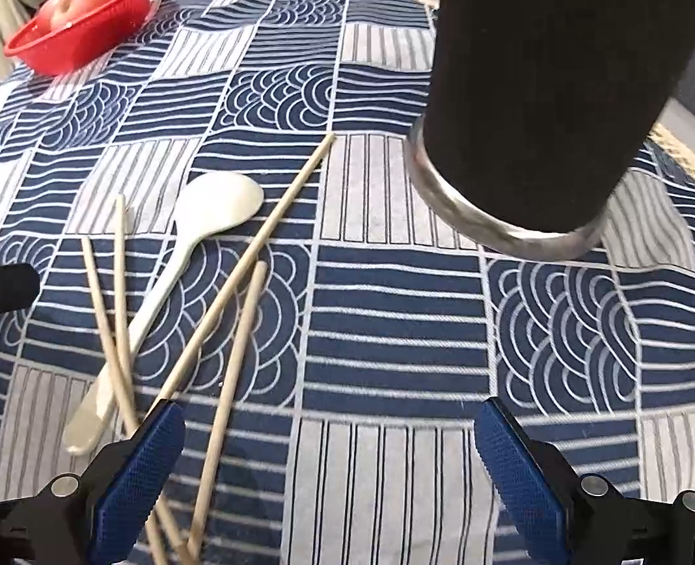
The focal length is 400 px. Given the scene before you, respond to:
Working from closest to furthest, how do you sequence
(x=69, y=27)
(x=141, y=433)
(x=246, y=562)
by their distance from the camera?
1. (x=141, y=433)
2. (x=246, y=562)
3. (x=69, y=27)

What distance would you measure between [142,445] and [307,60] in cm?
26.2

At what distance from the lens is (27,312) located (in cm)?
16.2

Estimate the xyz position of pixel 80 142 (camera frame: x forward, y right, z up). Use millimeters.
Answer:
(224, -187, 102)

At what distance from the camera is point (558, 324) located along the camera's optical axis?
0.156 metres

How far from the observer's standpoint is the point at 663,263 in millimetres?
170

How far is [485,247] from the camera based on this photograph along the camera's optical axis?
176 millimetres

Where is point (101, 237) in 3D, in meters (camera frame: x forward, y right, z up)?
(0.183, -0.130, 0.025)

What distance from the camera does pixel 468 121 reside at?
0.480 ft

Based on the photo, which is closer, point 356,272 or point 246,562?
point 246,562

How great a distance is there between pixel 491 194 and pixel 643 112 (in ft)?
0.252

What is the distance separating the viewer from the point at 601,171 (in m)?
0.133

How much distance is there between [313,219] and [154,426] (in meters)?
0.120

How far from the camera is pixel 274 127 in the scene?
0.711 ft

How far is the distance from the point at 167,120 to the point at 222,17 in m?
0.163

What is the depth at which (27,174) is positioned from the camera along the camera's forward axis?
213 mm

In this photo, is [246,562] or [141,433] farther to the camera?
[246,562]

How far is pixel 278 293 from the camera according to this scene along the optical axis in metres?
0.165

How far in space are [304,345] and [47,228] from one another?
174 mm

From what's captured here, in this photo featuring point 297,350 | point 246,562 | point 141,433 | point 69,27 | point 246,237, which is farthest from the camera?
point 69,27

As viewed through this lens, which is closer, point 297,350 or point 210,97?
point 297,350

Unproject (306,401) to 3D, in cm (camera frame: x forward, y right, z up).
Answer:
(14.3, -1.5, -4.4)

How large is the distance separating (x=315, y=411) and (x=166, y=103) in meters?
0.226
